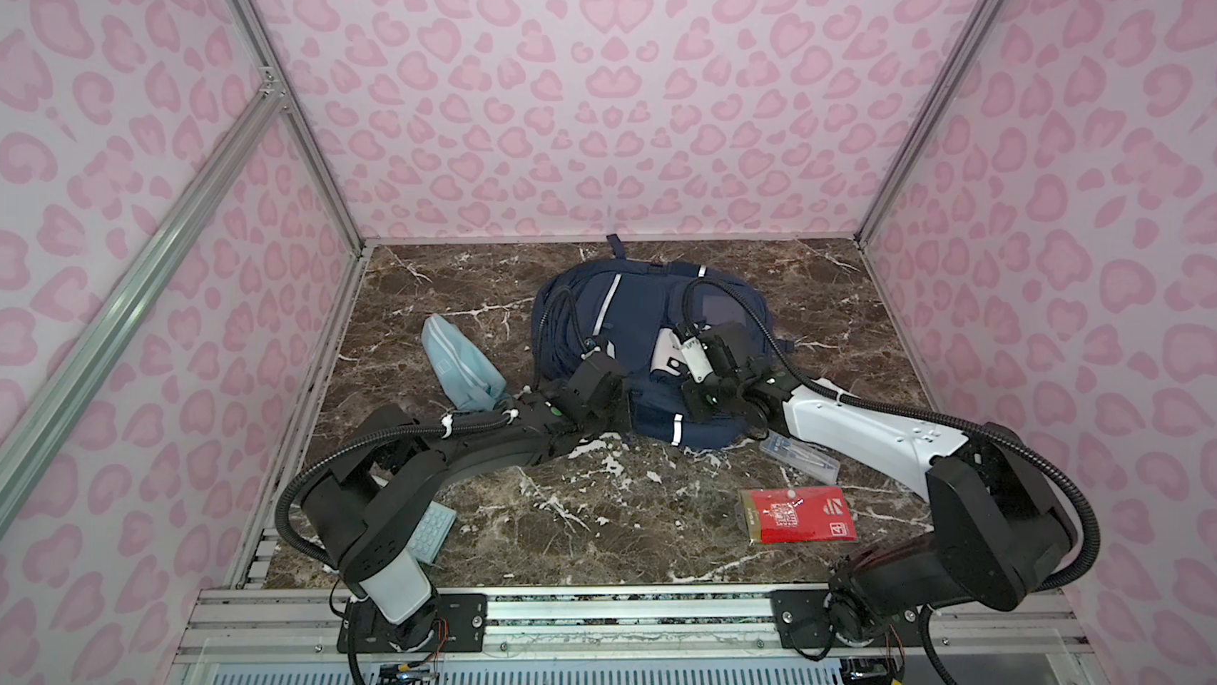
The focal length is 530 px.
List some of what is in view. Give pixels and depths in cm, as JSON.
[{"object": "aluminium diagonal frame bar", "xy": [268, 96], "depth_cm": 91.3}, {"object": "red card box", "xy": [773, 516], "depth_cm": 83.5}]
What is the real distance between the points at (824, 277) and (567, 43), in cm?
72.5
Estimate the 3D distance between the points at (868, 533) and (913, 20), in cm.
83.4
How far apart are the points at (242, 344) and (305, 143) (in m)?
0.399
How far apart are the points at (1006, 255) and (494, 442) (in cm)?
87.5
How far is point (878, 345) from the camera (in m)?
1.048
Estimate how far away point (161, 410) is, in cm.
72.5
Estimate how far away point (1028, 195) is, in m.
0.826
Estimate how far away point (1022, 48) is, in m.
0.827
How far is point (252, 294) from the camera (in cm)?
91.5
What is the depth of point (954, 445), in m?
0.474
